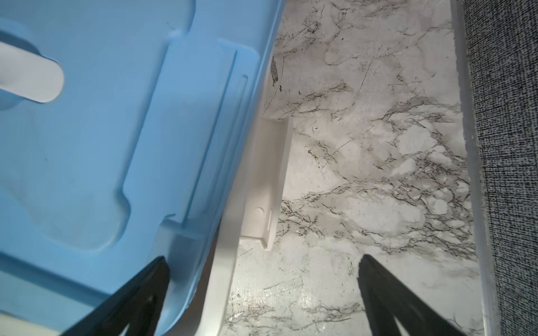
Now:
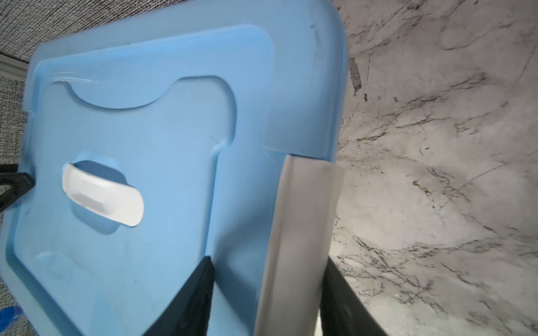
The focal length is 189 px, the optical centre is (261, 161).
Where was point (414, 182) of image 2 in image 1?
[309, 151]
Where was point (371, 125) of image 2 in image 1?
[283, 109]
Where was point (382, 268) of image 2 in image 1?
[288, 214]
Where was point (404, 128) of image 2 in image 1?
[303, 113]
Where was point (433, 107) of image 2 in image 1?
[320, 101]
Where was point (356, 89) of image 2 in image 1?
[274, 81]
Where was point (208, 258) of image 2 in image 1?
moved
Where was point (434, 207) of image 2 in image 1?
[319, 167]
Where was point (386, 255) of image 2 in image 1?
[291, 203]
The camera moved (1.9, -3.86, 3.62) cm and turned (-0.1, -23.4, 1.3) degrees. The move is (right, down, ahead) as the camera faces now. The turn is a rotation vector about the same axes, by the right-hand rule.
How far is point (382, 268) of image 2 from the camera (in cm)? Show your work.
Same point in image 1: (288, 214)
Lens distortion: small, but non-square pixels can throw off triangulation
Depth ≈ 20.6 cm
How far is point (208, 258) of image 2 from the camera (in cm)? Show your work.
Same point in image 1: it moved, so can't triangulate
Depth ≈ 9.1 cm
